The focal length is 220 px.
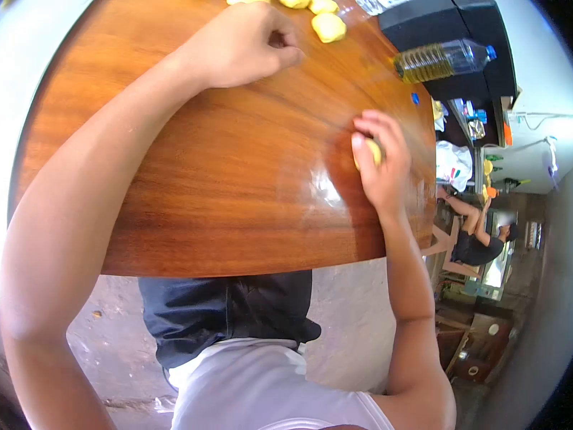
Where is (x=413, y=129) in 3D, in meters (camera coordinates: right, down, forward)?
(0.284, -0.186, 0.403)

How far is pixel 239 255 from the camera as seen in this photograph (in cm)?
20.6

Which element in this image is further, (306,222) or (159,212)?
(306,222)

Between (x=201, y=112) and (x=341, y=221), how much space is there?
0.209 metres

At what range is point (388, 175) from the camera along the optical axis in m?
0.261

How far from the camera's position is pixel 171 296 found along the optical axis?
315mm

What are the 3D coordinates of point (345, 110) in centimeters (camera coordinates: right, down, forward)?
(8.5, -14.4, 27.5)

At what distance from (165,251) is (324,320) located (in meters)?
1.433

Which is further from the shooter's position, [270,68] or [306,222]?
[306,222]

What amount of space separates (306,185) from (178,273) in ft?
0.535

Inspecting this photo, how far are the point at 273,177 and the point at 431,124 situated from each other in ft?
1.812

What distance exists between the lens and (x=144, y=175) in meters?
0.150

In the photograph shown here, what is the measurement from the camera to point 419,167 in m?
0.432

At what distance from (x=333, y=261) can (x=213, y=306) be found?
0.740ft

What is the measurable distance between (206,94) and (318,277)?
1222 millimetres

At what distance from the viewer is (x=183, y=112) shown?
161 millimetres

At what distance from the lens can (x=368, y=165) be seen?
0.849 ft

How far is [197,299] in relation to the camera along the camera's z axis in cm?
34.6

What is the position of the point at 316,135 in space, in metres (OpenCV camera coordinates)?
(0.037, -0.093, 0.249)

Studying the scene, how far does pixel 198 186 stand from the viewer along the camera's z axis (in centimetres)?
17.8
